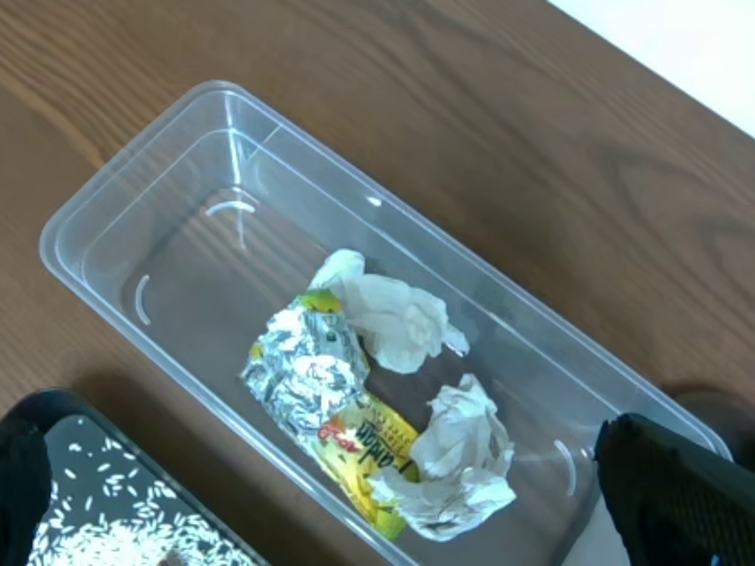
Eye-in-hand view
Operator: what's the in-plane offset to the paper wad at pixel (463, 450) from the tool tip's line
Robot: Getting the TCP in line with the paper wad at pixel (463, 450) takes 7.8 cm to the right and 16.9 cm down.
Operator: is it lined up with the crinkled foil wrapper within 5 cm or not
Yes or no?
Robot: No
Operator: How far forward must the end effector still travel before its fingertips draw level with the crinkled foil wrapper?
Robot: The fingertips would draw level with the crinkled foil wrapper after a forward move of 18.1 cm.
